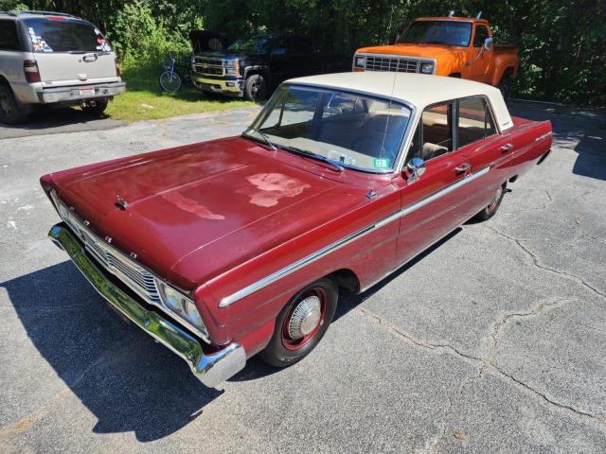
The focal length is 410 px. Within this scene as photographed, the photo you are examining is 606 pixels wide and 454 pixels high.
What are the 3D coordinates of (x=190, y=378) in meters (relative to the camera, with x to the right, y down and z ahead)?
(-0.74, 1.01, 2.74)

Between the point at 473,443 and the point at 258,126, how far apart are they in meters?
3.01

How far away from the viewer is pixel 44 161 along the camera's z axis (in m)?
6.34

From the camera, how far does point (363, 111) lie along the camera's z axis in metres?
3.31

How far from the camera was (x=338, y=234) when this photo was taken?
261 centimetres

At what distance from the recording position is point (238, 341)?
7.37ft

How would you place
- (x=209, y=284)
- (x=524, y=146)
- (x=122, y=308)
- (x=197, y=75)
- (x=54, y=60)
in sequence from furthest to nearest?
(x=197, y=75), (x=54, y=60), (x=524, y=146), (x=122, y=308), (x=209, y=284)

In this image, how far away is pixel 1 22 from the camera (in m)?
7.55

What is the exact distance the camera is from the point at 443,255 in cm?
431

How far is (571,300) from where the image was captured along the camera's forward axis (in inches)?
145

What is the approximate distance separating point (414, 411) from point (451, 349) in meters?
0.70

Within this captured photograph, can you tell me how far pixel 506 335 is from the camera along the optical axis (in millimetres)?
3230

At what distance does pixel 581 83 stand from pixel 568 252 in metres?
11.5

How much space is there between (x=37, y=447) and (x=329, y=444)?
5.22 feet

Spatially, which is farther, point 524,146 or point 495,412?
point 524,146

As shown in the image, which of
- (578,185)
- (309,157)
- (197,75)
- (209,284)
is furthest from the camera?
(197,75)

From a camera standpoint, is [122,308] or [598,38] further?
[598,38]

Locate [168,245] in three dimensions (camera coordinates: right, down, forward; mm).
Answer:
(-722, 99, 2211)

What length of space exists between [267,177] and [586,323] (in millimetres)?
2855

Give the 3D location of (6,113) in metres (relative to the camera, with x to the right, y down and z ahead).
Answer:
(-5.84, -2.23, 8.12)

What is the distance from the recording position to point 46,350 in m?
2.87

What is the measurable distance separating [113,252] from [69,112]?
869 centimetres

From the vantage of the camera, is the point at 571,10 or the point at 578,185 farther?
the point at 571,10
